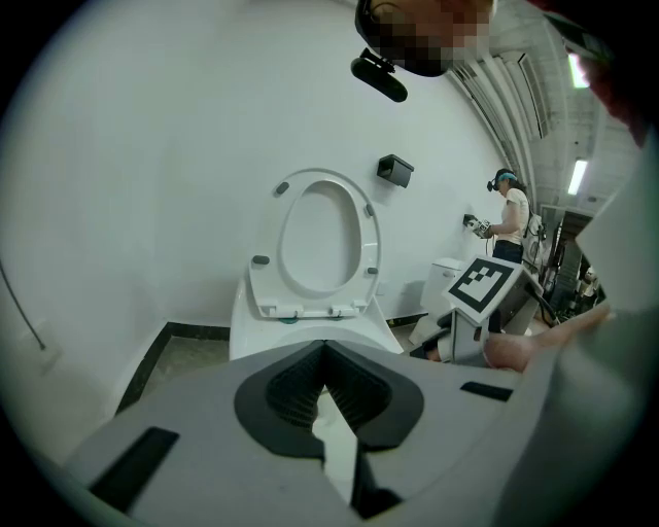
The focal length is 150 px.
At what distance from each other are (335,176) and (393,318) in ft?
3.604

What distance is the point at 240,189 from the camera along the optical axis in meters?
0.559

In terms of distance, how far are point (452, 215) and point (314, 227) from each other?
1341 millimetres

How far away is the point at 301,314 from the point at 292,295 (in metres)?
0.052

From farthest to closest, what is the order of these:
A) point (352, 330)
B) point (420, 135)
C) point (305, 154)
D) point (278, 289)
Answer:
1. point (420, 135)
2. point (305, 154)
3. point (352, 330)
4. point (278, 289)

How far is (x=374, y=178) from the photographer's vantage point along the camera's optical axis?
756 mm

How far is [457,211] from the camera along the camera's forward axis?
1.122 meters

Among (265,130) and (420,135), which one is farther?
(420,135)

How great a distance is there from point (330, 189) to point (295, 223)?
139mm

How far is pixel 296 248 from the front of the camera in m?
0.384

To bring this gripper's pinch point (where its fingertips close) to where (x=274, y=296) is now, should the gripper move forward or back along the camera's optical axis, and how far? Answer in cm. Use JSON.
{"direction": "forward", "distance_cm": 24.6}

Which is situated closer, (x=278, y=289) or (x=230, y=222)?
(x=278, y=289)

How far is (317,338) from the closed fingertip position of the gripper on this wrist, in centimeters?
32.5

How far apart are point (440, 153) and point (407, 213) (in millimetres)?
619

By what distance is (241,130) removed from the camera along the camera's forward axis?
480 millimetres

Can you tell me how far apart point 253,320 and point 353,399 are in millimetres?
336

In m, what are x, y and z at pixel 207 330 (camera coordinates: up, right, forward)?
(-0.349, -0.624, 0.646)

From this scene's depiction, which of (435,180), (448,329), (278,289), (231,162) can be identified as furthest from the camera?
(435,180)

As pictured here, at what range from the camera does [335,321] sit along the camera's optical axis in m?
0.423

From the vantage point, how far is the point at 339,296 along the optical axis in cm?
42.5

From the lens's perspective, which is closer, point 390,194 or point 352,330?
point 352,330

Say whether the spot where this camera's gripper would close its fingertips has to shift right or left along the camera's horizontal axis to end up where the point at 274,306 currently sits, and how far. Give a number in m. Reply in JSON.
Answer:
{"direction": "left", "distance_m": 0.136}

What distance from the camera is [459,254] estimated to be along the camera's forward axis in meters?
1.290

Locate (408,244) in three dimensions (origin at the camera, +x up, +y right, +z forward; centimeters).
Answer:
(12.8, 53.4, 97.2)

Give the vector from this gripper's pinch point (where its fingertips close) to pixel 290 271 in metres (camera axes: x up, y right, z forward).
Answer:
(0.035, -0.099, 0.260)

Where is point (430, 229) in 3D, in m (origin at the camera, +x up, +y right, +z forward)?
(0.258, 0.764, 1.026)

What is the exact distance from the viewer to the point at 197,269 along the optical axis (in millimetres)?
569
